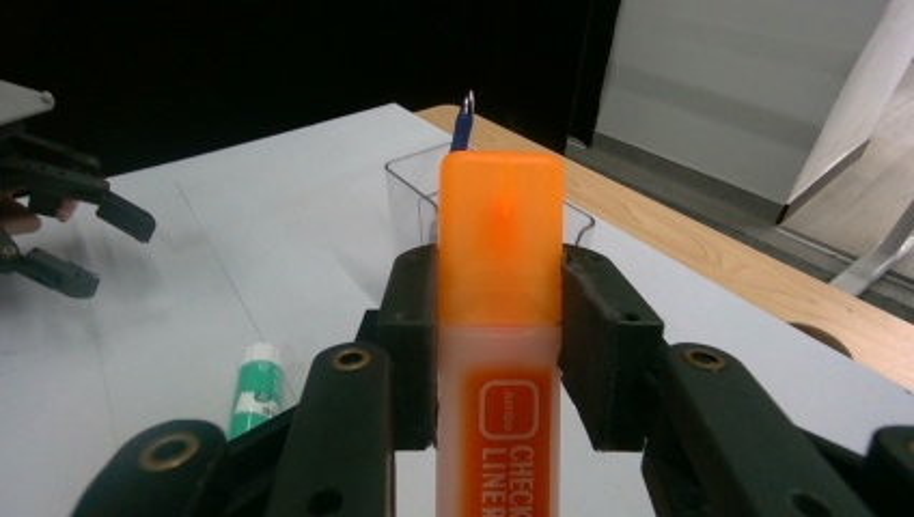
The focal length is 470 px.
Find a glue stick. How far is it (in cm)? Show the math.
Location: (257, 393)
Edges: (238, 389), (281, 396)
Size in pixels = sqrt((281 - 238)**2 + (396 - 389)**2) = 44 px
Actual size ~ 2.3 cm
Depth = focal length * actual size / size in pixels = 470 * 2.3 / 44 = 24.6 cm
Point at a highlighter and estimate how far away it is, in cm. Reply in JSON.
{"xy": [499, 216], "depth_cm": 9.6}
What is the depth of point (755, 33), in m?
1.368
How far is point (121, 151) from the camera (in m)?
0.864
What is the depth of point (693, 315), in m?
0.334
